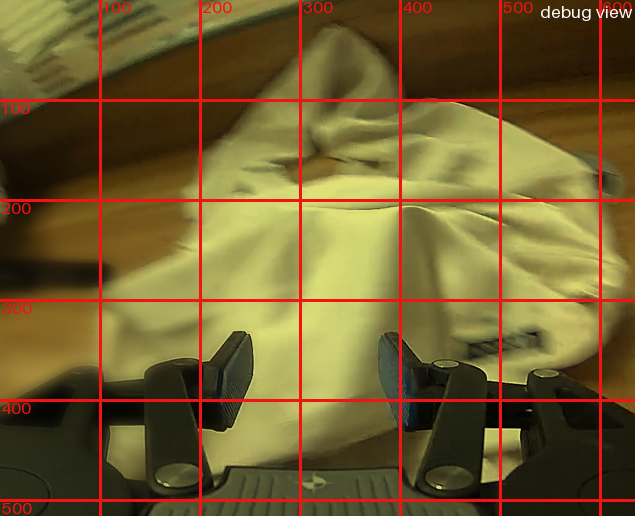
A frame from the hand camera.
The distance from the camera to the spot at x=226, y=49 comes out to 44.1 cm.
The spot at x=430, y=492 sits 5.5 cm from the camera.
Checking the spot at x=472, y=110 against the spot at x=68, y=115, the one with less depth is the spot at x=472, y=110.
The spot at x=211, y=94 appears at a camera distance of 49.1 cm.
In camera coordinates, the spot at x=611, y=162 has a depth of 31.8 cm.
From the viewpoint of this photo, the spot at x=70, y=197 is 61.3 cm away.
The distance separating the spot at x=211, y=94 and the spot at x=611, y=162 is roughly 41.8 cm.
